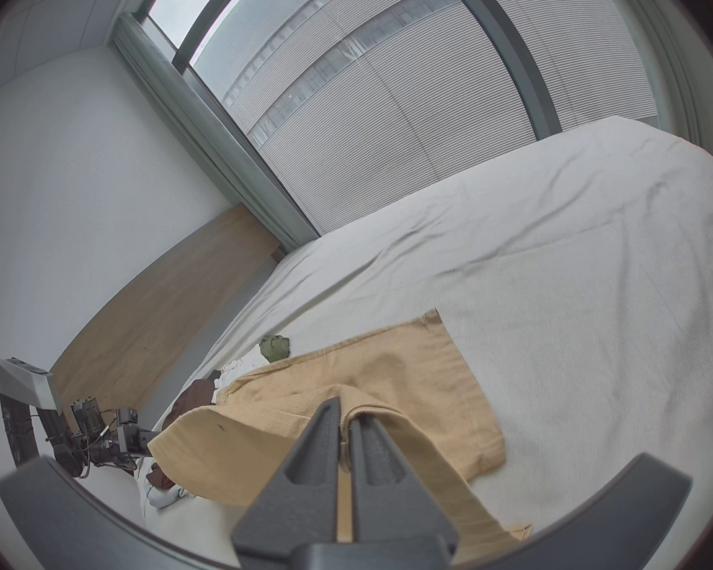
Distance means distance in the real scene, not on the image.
[INFO] Euclidean distance the point at (414, 320) to the point at (294, 290): 552 mm
[INFO] 3D distance between the point at (394, 365) and the point at (521, 390): 158 mm
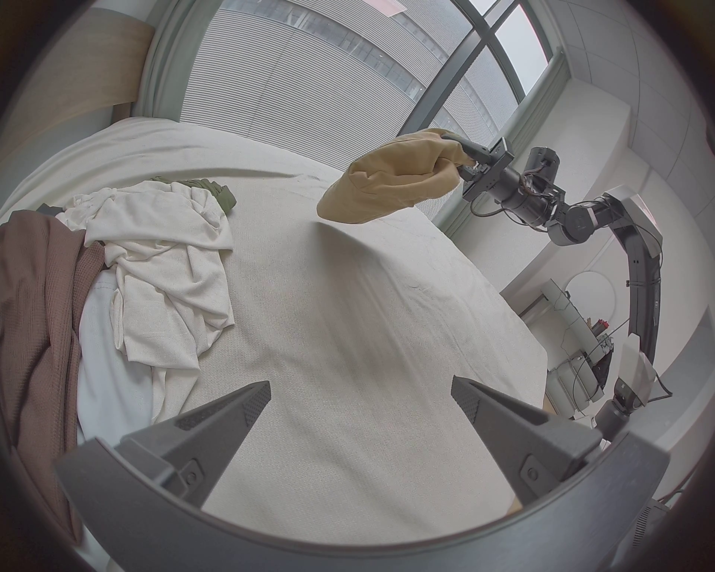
[INFO] Euclidean distance the point at (369, 302) to the point at (309, 285): 100 mm
[INFO] 3D distance between the point at (422, 270) and the point at (429, 447): 422 mm
